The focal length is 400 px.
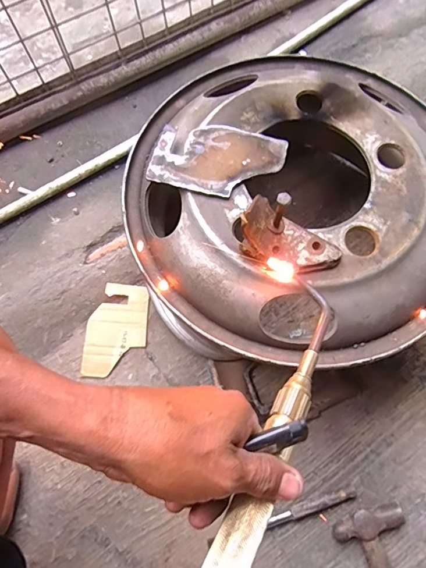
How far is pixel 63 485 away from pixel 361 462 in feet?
1.35

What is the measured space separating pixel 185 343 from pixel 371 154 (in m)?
0.35

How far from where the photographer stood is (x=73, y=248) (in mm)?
654

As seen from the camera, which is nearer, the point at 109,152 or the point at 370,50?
the point at 109,152

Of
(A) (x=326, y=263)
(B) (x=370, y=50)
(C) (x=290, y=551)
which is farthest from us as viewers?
(B) (x=370, y=50)

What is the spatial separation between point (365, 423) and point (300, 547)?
0.18m

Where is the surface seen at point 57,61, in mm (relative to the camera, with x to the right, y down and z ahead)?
(-339, -485, 865)

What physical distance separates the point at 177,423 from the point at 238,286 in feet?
0.72

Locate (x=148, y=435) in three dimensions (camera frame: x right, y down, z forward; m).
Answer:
(-0.034, 0.081, 0.212)

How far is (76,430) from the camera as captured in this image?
0.673 feet

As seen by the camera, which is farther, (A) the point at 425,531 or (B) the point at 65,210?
(B) the point at 65,210

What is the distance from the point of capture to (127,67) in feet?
2.51

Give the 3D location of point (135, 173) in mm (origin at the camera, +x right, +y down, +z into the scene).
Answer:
(-98, -141, 505)

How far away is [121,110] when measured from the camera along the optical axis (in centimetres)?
78.3

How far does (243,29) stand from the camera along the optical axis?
83.9cm

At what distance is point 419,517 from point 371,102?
53.9cm

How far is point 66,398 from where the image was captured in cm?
21.0

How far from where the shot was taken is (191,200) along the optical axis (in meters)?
0.45

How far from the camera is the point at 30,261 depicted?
0.65 m

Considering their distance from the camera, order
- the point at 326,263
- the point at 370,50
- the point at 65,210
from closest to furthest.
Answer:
the point at 326,263 < the point at 65,210 < the point at 370,50

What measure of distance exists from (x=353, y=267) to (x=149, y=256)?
22.5 cm

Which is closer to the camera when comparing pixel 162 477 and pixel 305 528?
pixel 162 477

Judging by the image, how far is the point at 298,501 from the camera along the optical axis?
52.3cm
